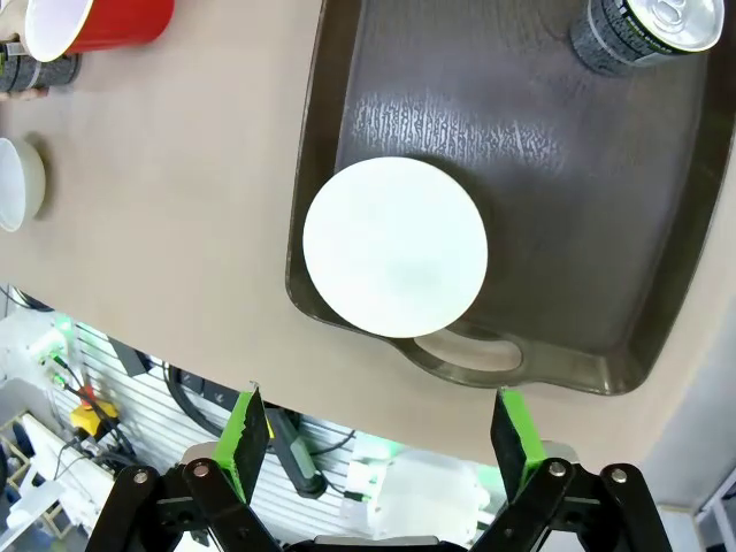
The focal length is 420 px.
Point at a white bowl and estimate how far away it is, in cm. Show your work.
Location: (397, 246)
Edges: (304, 247), (487, 247)
Apparent size = 487 − 304 = 183 px
True size ≈ 11.2 cm
Distance = focal length × true size / apparent size = 420 × 11.2 / 183 = 25.7 cm
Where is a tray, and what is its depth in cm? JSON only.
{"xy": [591, 173], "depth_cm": 25.1}
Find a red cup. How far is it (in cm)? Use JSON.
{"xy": [60, 25], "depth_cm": 19.3}
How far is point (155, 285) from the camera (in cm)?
38.1
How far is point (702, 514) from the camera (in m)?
1.337
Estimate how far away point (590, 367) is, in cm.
29.4
